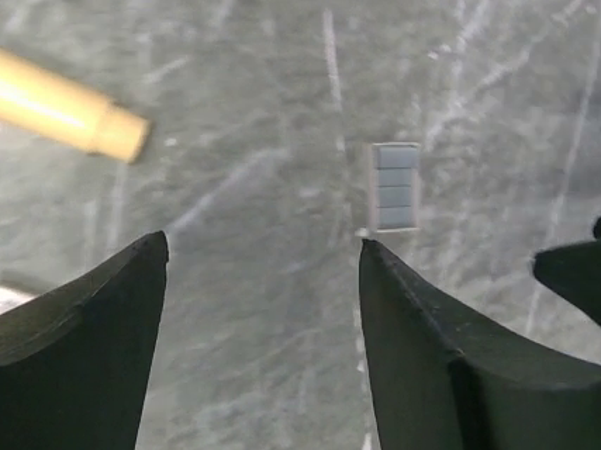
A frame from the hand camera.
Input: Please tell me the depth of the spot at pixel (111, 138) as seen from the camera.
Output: Somewhere near 26.7 centimeters.
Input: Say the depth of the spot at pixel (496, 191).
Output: Close to 37.1 centimeters.
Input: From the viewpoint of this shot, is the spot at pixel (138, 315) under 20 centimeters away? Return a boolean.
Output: True
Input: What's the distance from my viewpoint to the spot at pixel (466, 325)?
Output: The camera is 9.0 centimeters from the spot at pixel (466, 325).
